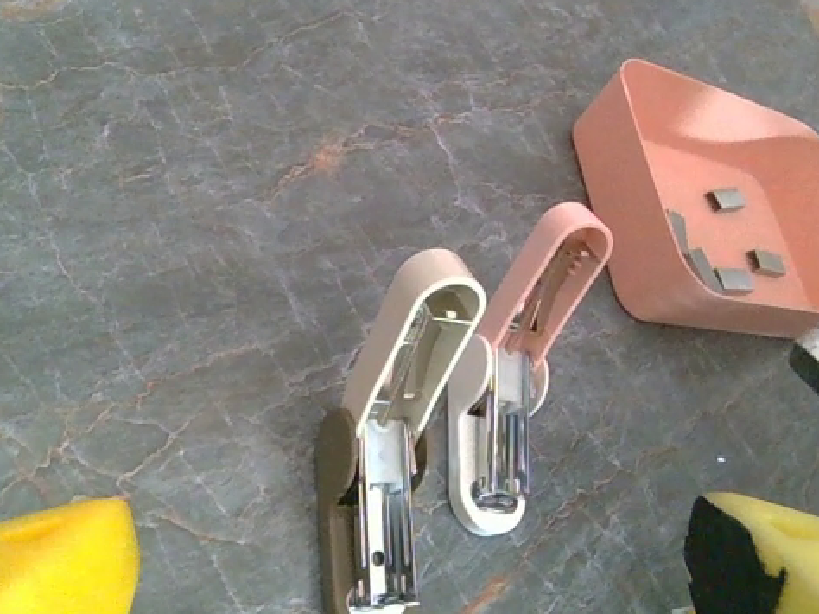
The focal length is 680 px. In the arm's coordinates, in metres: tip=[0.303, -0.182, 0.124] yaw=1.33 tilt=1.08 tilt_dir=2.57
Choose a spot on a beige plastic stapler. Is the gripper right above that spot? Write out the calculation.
Beige plastic stapler: pixel (406, 365)
Going straight down, the gripper lands at: (192, 603)
Offset right in the picture ≈ 0.041 m
Offset up in the picture ≈ 0.060 m
Picture right, in the arm's axes = (cos(yaw), sin(yaw)) = (cos(1.33), sin(1.33)) = (0.238, 0.971)
Picture up, in the arm's axes = (-sin(yaw), cos(yaw)) = (-0.971, 0.238)
Move = offset right · picture right + offset up · picture up = 0.041 · (0.238, 0.971) + 0.060 · (-0.971, 0.238) = (-0.049, 0.054) m
Goal = tip + move = (0.303, -0.182) + (-0.049, 0.054) = (0.254, -0.128) m
Length of the move = √((-0.049)² + 0.054²) = 0.073 m
Lined up (within 0.02 m)? 0.073 ≥ 0.02, so no
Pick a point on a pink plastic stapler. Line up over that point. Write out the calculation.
Pink plastic stapler: pixel (539, 268)
Going straight down, the gripper lands at: (192, 603)
Offset right in the picture ≈ 0.080 m
Offset up in the picture ≈ 0.096 m
Picture right, in the arm's axes = (cos(yaw), sin(yaw)) = (cos(1.33), sin(1.33)) = (0.238, 0.971)
Picture up, in the arm's axes = (-sin(yaw), cos(yaw)) = (-0.971, 0.238)
Move = offset right · picture right + offset up · picture up = 0.080 · (0.238, 0.971) + 0.096 · (-0.971, 0.238) = (-0.074, 0.101) m
Goal = tip + move = (0.303, -0.182) + (-0.074, 0.101) = (0.229, -0.081) m
Length of the move = √((-0.074)² + 0.101²) = 0.125 m
Lined up to begin with (within 0.02 m)? 0.125 ≥ 0.02, so no
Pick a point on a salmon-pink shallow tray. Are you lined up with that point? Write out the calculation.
Salmon-pink shallow tray: pixel (636, 192)
Going straight down, the gripper lands at: (192, 603)
Offset right in the picture ≈ 0.162 m
Offset up in the picture ≈ 0.172 m
Picture right, in the arm's axes = (cos(yaw), sin(yaw)) = (cos(1.33), sin(1.33)) = (0.238, 0.971)
Picture up, in the arm's axes = (-sin(yaw), cos(yaw)) = (-0.971, 0.238)
Move = offset right · picture right + offset up · picture up = 0.162 · (0.238, 0.971) + 0.172 · (-0.971, 0.238) = (-0.128, 0.198) m
Goal = tip + move = (0.303, -0.182) + (-0.128, 0.198) = (0.175, 0.016) m
Length of the move = √((-0.128)² + 0.198²) = 0.236 m
Lined up (within 0.02 m)? 0.236 ≥ 0.02, so no
